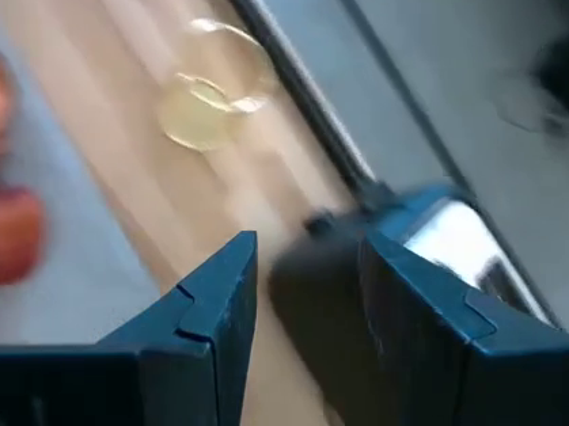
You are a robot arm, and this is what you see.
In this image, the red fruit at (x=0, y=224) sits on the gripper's left.
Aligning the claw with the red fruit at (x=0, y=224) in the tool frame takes 0.203 m left and 0.080 m down.
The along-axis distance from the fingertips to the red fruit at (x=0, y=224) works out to 0.178 m.
